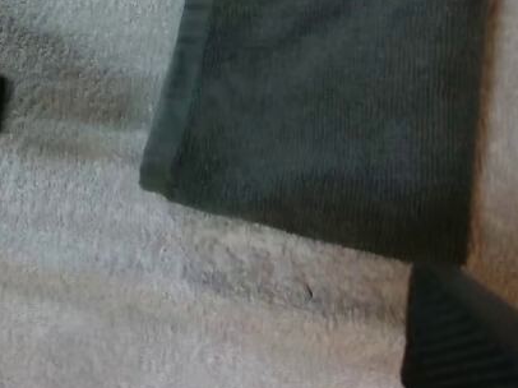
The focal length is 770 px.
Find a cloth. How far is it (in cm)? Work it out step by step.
Position in the image: (317, 116)
Endpoints: (173, 58), (480, 84)
Apparent span = sqrt((480 - 173)^2 + (84 - 58)^2) = 308 px
Physical span ≈ 13.3 cm
Depth = focal length * physical span / apparent span = 770 * 13.3 / 308 = 33.2 cm
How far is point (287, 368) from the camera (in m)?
0.33
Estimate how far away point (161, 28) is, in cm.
37.6
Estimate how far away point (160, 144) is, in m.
0.36
